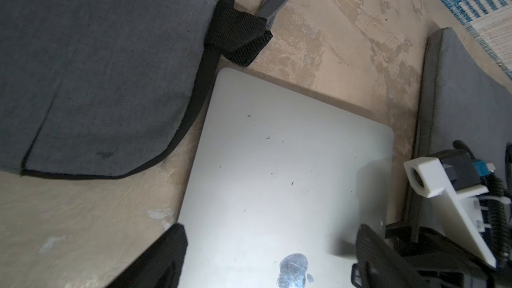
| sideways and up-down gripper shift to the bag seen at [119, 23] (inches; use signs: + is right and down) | [-4.1, -3.2] |
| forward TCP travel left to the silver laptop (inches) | 3.4 |
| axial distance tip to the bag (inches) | 3.3 |
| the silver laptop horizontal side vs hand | right |
